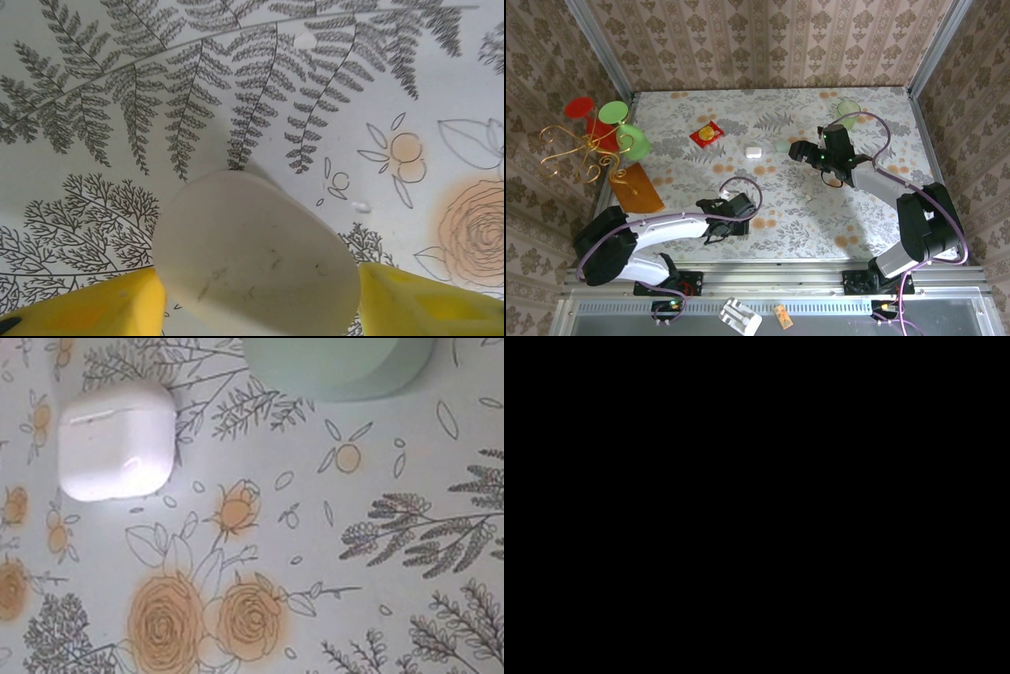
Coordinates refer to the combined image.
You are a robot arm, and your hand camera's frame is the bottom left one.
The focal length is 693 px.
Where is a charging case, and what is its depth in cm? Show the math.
Pixel: (117, 443)
Edge pixels: (111, 386), (122, 498)
Apparent size = sqrt((122 - 111)^2 + (498 - 386)^2) = 113 px
Actual size: about 4.3 cm
Distance = focal length * actual size / apparent size = 693 * 4.3 / 113 = 26.4 cm
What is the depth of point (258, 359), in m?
0.217
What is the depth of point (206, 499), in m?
0.255
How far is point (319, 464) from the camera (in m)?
0.227
